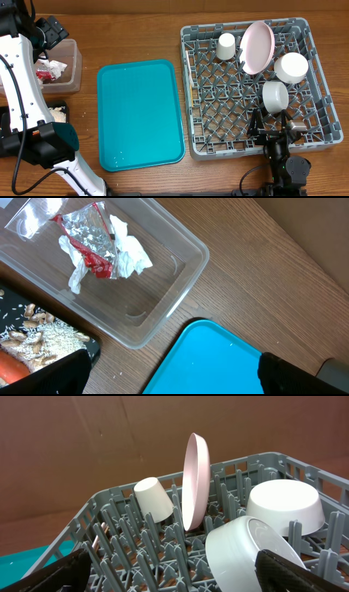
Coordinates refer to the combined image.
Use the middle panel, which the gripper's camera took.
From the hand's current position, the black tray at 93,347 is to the left.
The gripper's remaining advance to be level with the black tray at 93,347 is 6.9 inches.
